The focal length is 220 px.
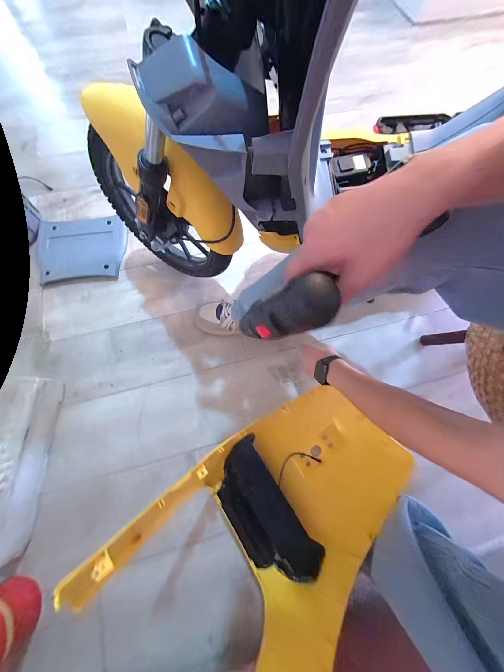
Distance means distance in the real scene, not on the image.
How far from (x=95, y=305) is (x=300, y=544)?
0.826 m

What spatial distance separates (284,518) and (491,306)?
21.86 inches

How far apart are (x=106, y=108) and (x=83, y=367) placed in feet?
1.924

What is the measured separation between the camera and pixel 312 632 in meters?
0.359

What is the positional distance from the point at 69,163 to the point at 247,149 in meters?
1.125

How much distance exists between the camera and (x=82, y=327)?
0.666 m

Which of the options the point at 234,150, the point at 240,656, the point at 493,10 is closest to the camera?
the point at 234,150

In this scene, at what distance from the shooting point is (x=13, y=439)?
51.6 cm

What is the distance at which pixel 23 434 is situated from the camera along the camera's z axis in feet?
1.741

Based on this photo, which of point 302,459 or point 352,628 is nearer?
point 352,628

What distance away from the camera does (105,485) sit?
1.811ft

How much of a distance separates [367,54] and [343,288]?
2057 mm

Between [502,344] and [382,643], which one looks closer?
[382,643]

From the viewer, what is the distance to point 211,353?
2.161ft

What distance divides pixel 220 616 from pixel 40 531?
1.465ft

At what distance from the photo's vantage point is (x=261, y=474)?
0.539 meters

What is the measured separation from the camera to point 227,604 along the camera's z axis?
0.464 m

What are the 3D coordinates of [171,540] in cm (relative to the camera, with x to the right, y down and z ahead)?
(-18.7, 47.6, 51.4)

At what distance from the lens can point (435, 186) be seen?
0.533 ft

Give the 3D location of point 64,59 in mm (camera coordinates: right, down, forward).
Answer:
(-853, -1258, 1007)

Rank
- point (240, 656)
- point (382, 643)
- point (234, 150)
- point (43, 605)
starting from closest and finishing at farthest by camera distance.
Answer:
point (234, 150)
point (382, 643)
point (240, 656)
point (43, 605)

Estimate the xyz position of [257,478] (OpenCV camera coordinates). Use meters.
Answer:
(0.014, 0.343, 0.532)

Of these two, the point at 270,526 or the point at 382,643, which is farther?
the point at 270,526
